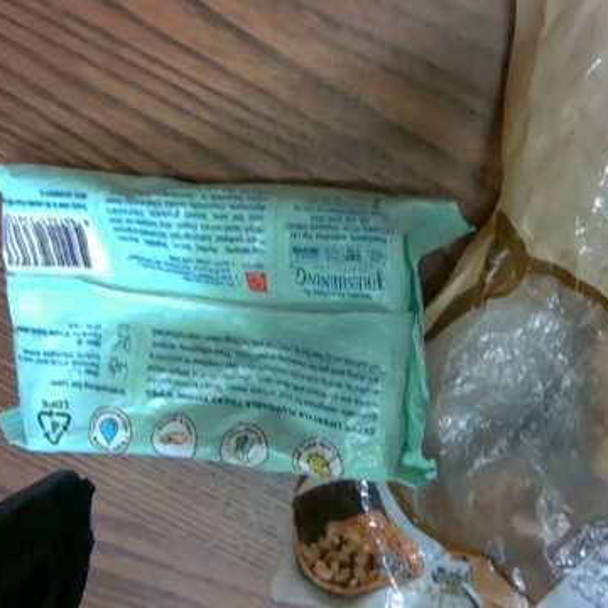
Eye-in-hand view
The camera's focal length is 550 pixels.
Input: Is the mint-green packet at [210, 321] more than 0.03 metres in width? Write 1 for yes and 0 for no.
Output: 1
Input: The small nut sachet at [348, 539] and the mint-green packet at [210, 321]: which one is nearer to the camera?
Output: The mint-green packet.
